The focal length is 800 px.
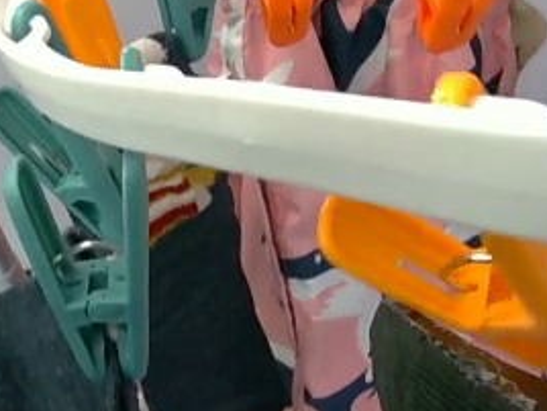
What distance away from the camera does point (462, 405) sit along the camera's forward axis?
0.12 m

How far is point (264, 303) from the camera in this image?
0.39m

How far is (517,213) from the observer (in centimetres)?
11.9

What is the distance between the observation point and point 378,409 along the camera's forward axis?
41.5 centimetres

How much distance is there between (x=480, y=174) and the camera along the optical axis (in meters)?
0.12

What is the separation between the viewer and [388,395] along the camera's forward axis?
146 millimetres

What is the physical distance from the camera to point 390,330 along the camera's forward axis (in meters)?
0.15
